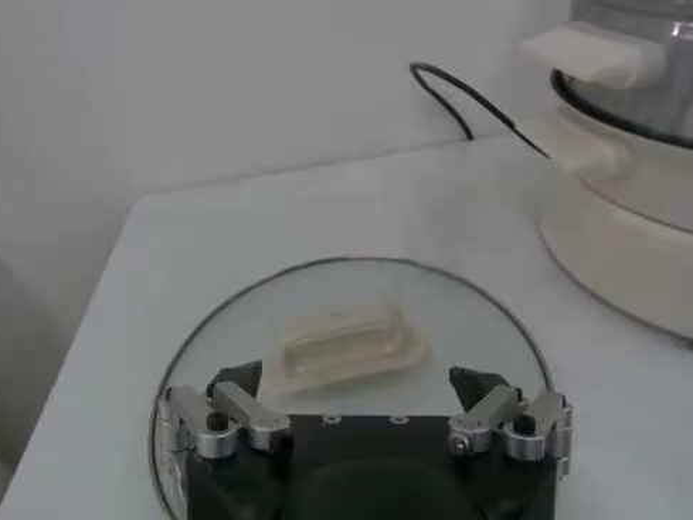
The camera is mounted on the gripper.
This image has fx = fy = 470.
Prompt: What's the depth of the spot at pixel x=387, y=31 in this frame (centimetres)? Reply in plain English.
Response: The spot at pixel x=387, y=31 has a depth from the camera of 52.2 cm.

Prompt: Quick one: depth of the spot at pixel x=466, y=201 (centimetres)? Reply in plain English.
Response: From the lens, the spot at pixel x=466, y=201 is about 50.3 cm away.

Prompt: Pick the farther one: the spot at pixel x=294, y=292 or the spot at pixel x=512, y=357. Reply in plain English.
Response: Ranking the spot at pixel x=294, y=292 and the spot at pixel x=512, y=357 by depth, the farther comes out as the spot at pixel x=294, y=292.

Prompt: Determine whether the spot at pixel x=454, y=111 is positioned farther from the camera than the spot at pixel x=481, y=435.
Response: Yes.

